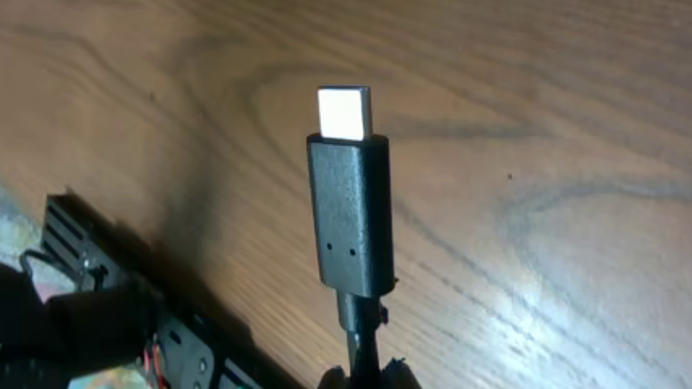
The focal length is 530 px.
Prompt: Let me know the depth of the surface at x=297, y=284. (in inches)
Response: Somewhere near 13.2 inches.

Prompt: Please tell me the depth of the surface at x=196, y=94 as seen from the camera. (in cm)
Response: Depth: 40.3 centimetres.

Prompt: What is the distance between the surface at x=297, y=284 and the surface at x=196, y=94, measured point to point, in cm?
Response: approx 17.0 centimetres

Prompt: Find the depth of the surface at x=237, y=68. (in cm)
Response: About 37.3 centimetres from the camera.

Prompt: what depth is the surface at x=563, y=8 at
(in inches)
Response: Depth: 9.2 inches.

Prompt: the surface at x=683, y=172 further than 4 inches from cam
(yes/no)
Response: yes

